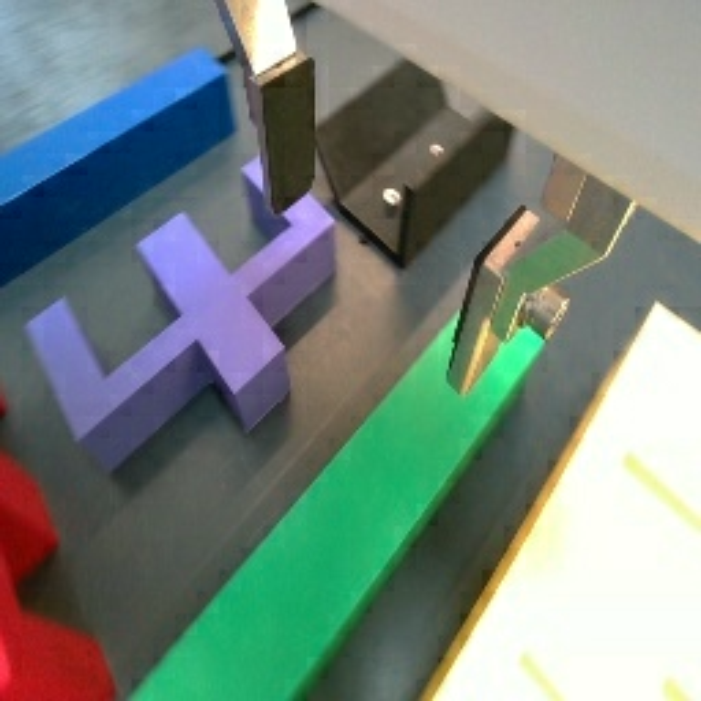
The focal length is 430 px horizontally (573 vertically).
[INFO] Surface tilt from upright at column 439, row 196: 1°
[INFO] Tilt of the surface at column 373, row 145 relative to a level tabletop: 50°
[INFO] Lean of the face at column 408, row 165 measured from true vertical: 89°
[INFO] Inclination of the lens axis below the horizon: 55°
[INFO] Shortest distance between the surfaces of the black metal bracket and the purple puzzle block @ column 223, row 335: 28 millimeters
